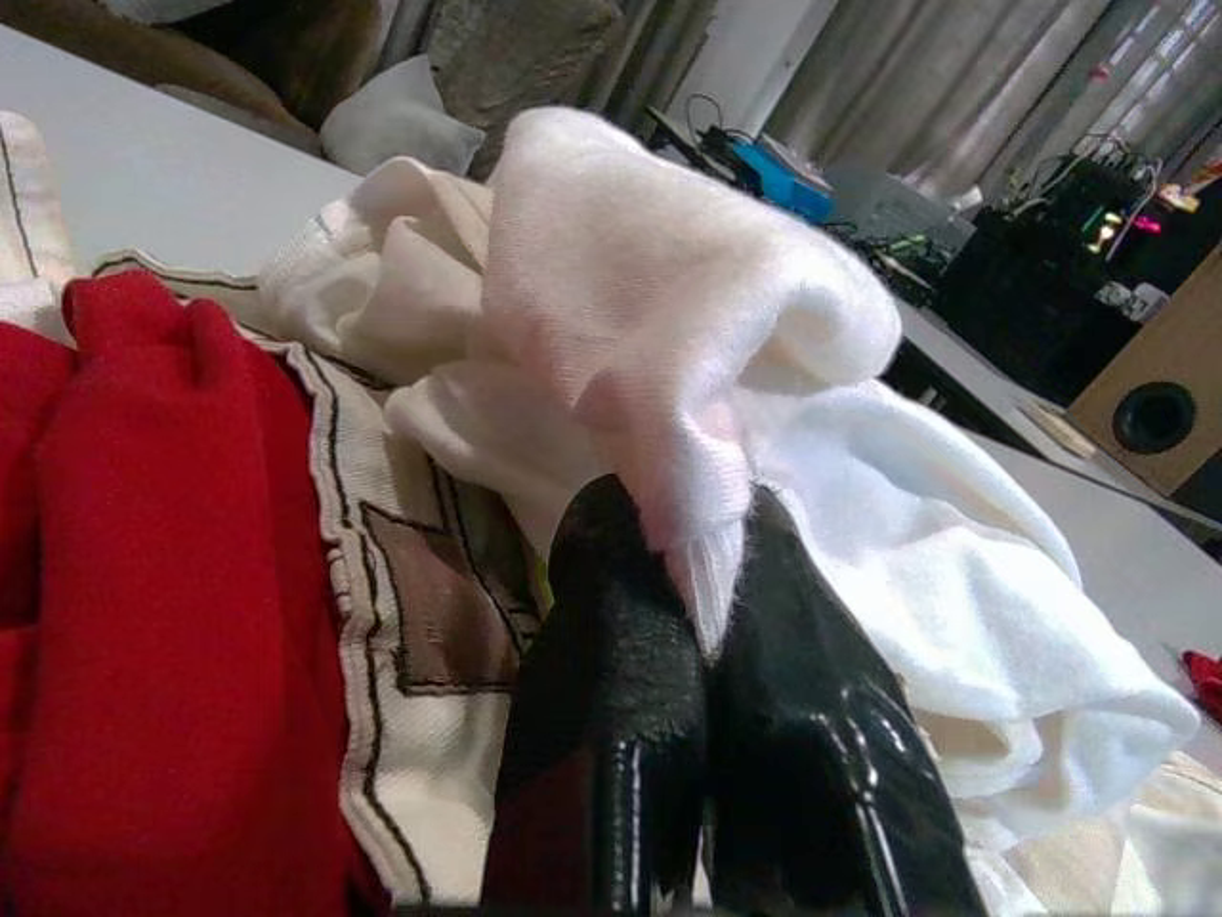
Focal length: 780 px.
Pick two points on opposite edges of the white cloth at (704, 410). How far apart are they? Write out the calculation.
True size ~ 23.5 cm
Endpoints: (396, 163), (1151, 769)
Size in the image = sqrt((1151 - 396)**2 + (769 - 163)**2) = 968 px
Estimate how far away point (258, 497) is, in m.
0.121
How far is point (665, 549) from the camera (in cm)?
6.6
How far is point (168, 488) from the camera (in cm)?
11.4
